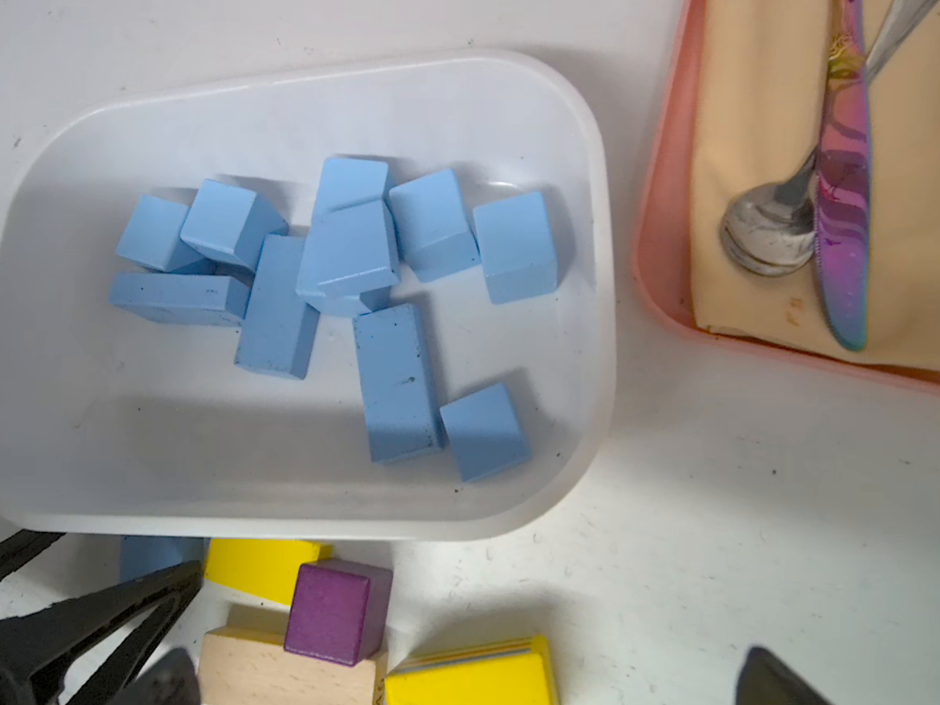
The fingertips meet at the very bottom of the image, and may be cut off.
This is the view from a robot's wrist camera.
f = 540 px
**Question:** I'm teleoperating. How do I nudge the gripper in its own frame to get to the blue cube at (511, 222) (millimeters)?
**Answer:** Right by 16 mm, up by 40 mm, forward by 159 mm.

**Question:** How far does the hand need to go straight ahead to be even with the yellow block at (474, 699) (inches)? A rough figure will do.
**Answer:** 2 in.

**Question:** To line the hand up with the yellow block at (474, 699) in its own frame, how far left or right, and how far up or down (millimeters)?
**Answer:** Right by 2 mm, down by 90 mm.

